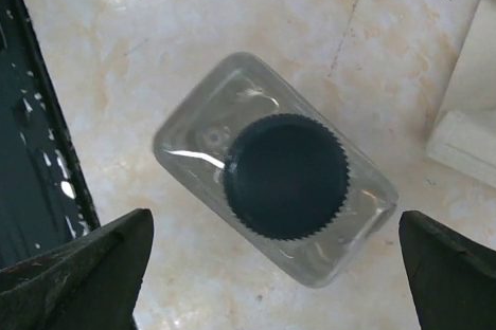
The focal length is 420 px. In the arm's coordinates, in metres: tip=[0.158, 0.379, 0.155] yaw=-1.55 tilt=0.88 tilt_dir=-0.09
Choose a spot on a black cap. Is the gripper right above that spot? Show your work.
Black cap: at (285, 173)
Where the gripper would land: (276, 215)
Error right in the image ≈ -0.003 m
Error up in the image ≈ 0.017 m
Image right, in the arm's axes = (cos(yaw), sin(yaw)) = (cos(-1.55), sin(-1.55)) = (0.021, -1.000)
Image up, in the arm's axes = (-sin(yaw), cos(yaw)) = (1.000, 0.021)
Move = error right × image right + error up × image up = -0.003 × (0.021, -1.000) + 0.017 × (1.000, 0.021) = (0.017, 0.003) m
Target = tip + move = (0.158, 0.379) + (0.017, 0.003) = (0.175, 0.382) m
Distance to move = √(0.017² + 0.003²) = 0.017 m
Lined up (within 0.02 m)? 0.017 < 0.02, so yes
